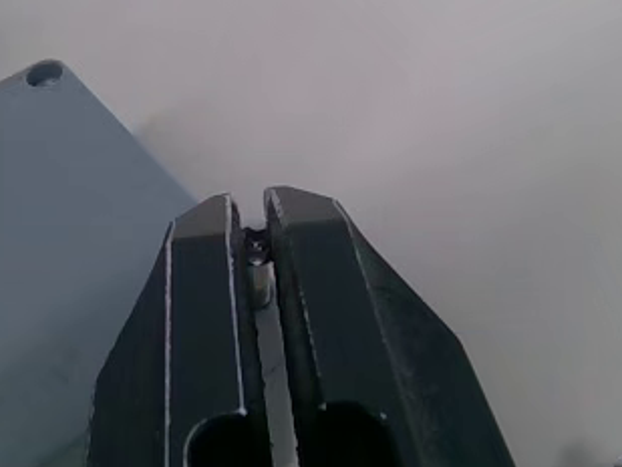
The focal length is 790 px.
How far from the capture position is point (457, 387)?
69 millimetres

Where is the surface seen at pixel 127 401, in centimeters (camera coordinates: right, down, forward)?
(-1.5, 1.4, 6.6)

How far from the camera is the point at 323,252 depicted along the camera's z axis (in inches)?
3.15

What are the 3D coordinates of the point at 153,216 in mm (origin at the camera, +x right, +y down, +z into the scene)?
(-26, -3, 127)

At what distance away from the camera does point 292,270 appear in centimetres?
7.9

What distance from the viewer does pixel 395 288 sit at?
0.077m

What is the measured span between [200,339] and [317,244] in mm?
17

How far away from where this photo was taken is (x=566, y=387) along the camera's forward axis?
6.39 inches

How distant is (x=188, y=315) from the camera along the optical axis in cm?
7.5

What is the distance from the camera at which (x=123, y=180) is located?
0.133 m

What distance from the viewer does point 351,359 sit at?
6.8 centimetres

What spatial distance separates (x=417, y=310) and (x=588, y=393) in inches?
3.93

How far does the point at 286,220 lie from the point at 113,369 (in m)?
0.028

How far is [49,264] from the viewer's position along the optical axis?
11.8 centimetres

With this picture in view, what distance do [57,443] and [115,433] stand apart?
4.3 cm

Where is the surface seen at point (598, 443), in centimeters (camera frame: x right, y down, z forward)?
(5.2, 3.8, 15.5)
